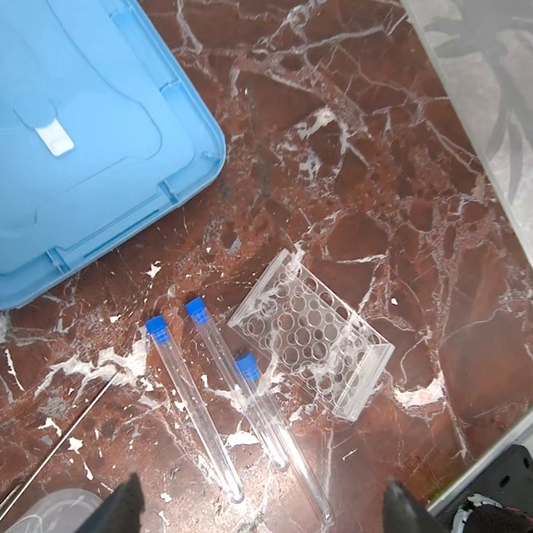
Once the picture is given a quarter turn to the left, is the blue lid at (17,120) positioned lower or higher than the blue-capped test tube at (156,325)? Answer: Lower.
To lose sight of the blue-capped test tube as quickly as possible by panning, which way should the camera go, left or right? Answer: Right.
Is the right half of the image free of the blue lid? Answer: Yes.
